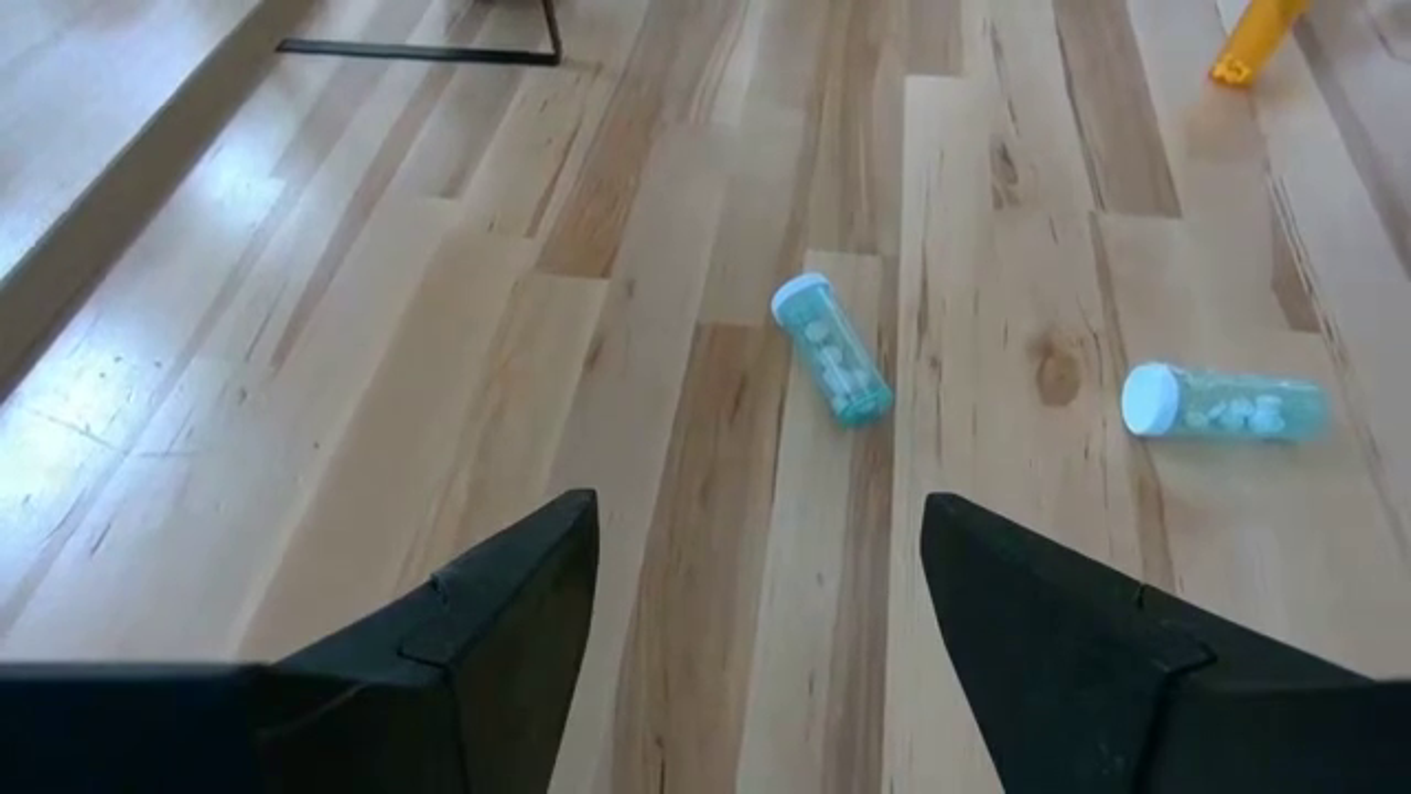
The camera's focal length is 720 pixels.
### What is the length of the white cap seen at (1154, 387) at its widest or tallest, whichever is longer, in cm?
3 cm

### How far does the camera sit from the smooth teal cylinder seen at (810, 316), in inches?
12 in

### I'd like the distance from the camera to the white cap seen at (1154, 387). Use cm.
27 cm

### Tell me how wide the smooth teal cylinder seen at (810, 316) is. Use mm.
24 mm

